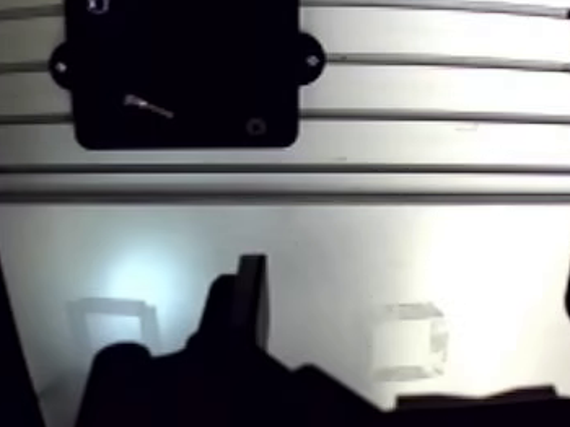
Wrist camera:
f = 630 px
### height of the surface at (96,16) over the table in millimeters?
The surface at (96,16) is 15 mm above the table.

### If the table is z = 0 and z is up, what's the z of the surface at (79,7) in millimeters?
Measured up from the table, the surface at (79,7) is at 17 mm.

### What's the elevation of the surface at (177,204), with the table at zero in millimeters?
The surface at (177,204) is 0 mm above the table.

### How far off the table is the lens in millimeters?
The camera is 533 mm above the table.

